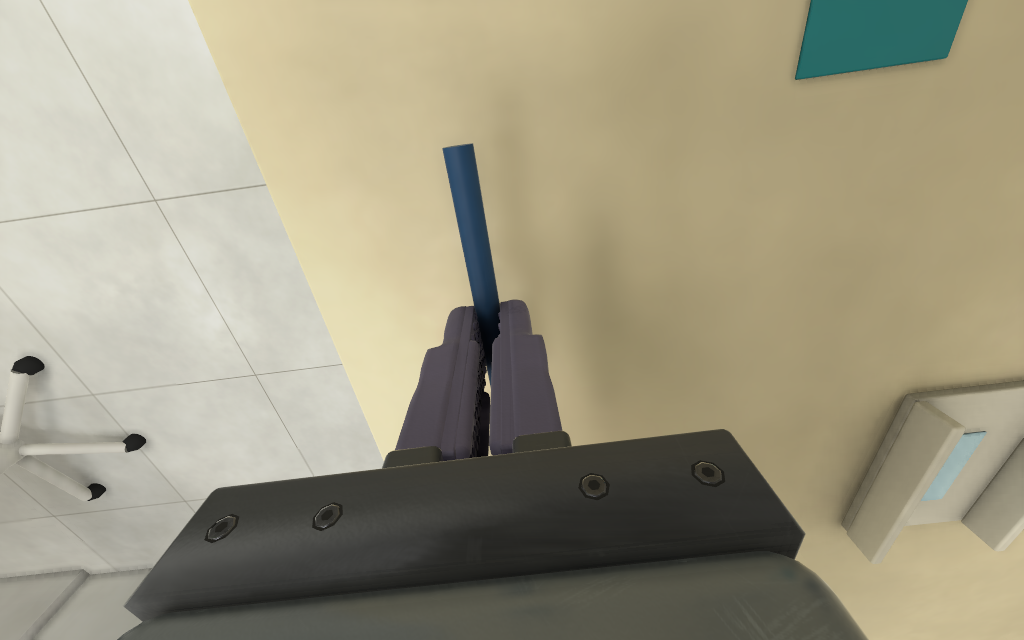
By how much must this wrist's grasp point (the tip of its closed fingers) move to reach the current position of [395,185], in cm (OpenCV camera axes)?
(-4.9, -7.1, 2.5)

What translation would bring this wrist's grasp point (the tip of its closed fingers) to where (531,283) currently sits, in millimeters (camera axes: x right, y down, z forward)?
(19, -26, 52)

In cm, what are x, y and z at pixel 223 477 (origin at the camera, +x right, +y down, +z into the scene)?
(-121.0, 66.1, 153.7)

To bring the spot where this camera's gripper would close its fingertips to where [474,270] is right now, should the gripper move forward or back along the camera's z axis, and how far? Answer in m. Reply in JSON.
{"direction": "back", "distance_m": 0.021}

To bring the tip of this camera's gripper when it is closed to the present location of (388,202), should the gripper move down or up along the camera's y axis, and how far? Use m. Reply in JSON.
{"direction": "up", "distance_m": 0.064}

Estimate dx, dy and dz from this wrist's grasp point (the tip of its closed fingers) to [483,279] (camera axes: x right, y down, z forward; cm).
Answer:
(-0.2, -2.0, -1.9)

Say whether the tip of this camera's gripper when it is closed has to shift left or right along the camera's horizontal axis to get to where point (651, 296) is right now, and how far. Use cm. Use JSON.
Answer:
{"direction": "right", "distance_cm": 8.9}

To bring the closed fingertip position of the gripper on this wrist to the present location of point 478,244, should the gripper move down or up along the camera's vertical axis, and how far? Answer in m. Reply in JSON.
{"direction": "up", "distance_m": 0.032}

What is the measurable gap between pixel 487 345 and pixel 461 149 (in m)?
0.072

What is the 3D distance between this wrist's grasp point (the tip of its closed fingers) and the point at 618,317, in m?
0.096

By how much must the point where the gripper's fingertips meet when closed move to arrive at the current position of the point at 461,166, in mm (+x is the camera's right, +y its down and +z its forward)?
(-8, -54, -38)

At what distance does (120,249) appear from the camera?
1070 mm

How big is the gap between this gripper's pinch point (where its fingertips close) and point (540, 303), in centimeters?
6.5

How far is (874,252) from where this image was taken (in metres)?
0.203

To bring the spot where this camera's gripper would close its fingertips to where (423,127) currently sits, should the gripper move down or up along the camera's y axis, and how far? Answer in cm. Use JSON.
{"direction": "up", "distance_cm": 9.3}

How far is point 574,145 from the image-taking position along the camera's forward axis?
0.565 ft

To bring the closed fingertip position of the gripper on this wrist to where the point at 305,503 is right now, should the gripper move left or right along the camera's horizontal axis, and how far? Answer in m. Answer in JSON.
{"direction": "left", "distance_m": 0.027}

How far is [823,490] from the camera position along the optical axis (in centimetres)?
30.1
